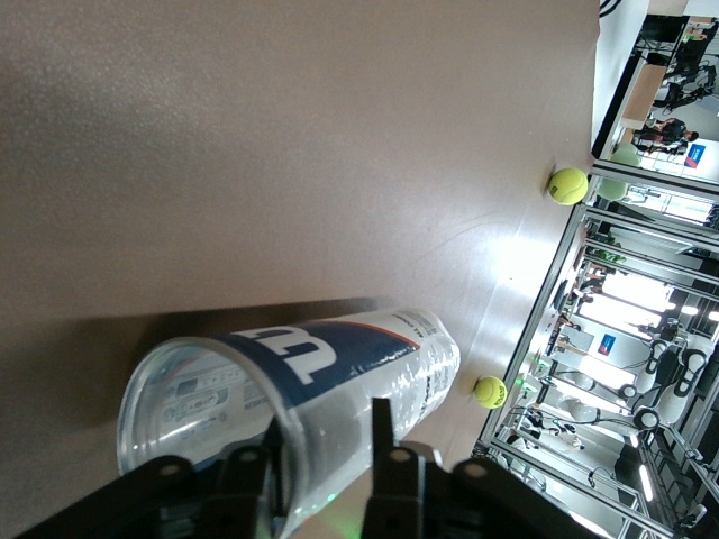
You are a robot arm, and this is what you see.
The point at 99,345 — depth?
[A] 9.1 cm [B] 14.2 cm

[B]

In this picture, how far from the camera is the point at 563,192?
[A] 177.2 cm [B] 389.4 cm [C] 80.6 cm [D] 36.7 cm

[C]

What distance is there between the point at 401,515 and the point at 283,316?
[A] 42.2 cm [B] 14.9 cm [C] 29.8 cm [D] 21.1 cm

[B]

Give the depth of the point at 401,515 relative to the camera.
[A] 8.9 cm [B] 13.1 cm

[A]

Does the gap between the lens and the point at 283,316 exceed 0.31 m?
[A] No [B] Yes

[A]

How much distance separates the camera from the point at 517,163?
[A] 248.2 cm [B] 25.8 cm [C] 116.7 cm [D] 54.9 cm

[D]

